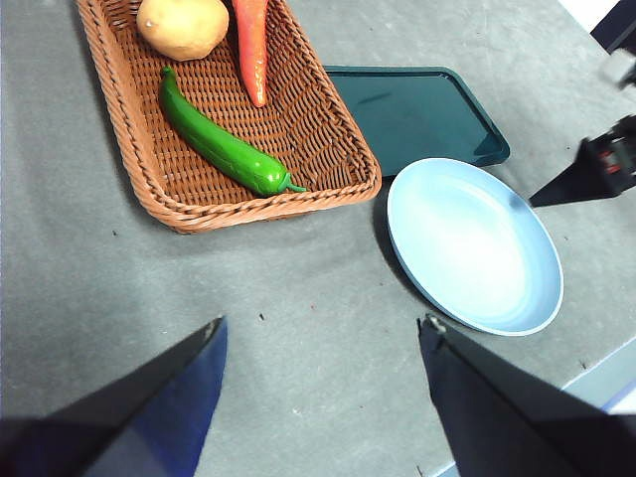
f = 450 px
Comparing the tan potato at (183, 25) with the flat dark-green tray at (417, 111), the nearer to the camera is the tan potato.
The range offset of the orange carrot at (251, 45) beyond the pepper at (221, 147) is 6.6 centimetres.
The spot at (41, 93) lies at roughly 36.9 centimetres from the camera.
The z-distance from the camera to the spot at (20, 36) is 39.1 centimetres.
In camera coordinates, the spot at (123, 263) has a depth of 32.1 centimetres.
